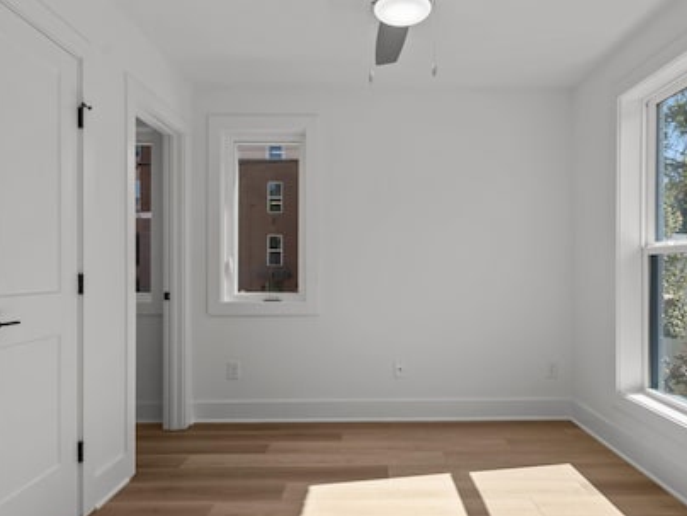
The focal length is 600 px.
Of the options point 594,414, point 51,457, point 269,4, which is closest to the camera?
point 51,457

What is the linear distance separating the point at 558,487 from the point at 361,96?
282 cm

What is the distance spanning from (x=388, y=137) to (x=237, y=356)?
1884 mm

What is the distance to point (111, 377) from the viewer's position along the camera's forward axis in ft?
9.69

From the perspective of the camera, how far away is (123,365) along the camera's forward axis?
10.1 ft

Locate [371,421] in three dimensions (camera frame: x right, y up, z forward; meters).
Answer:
(0.20, -1.15, 4.25)

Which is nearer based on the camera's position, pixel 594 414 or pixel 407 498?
pixel 407 498

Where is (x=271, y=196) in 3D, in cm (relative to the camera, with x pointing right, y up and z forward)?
(-52, 45, 447)

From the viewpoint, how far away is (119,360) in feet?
10.0

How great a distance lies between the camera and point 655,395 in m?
3.27

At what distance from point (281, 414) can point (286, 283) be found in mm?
935

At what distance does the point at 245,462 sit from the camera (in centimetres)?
339

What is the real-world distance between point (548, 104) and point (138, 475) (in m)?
3.55

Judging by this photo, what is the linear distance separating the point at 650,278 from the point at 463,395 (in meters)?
1.52

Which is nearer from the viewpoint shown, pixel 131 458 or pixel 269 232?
pixel 131 458

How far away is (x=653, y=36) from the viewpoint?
3051 millimetres

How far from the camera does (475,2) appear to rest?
9.43 ft

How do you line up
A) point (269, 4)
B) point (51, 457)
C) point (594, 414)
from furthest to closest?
1. point (594, 414)
2. point (269, 4)
3. point (51, 457)

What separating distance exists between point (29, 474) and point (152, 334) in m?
2.17

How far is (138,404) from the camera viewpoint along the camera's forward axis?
14.2ft

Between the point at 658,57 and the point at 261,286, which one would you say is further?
the point at 261,286

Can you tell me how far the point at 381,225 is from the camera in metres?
4.30

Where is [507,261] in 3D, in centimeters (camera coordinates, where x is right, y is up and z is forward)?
(118, -2, 427)
